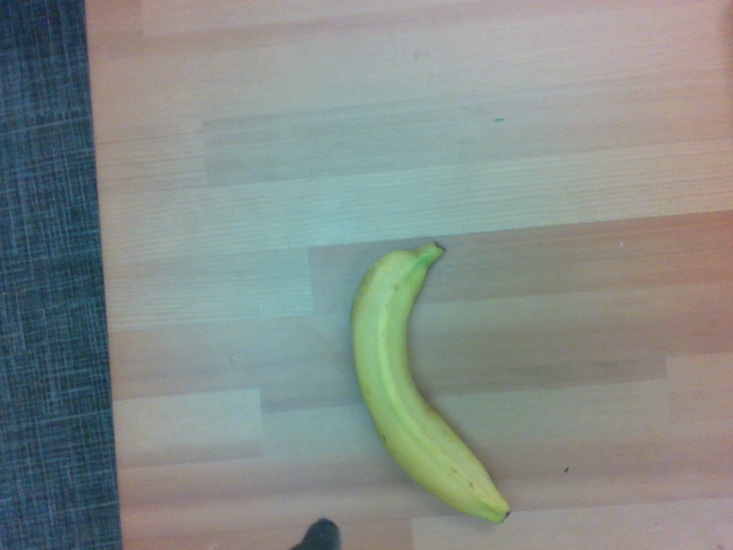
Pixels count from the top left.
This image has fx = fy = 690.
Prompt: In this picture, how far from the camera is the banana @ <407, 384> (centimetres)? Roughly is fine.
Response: Relative to the camera, the banana @ <407, 384> sits at a depth of 41 centimetres.

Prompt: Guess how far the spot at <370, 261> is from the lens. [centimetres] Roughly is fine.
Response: Seen from the camera, the spot at <370, 261> lies at a depth of 44 centimetres.

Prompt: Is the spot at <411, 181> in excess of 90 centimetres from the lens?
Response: no

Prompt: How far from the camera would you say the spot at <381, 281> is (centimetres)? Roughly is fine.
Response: The camera sees the spot at <381, 281> at a depth of 41 centimetres.

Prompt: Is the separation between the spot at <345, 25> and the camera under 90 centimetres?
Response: yes

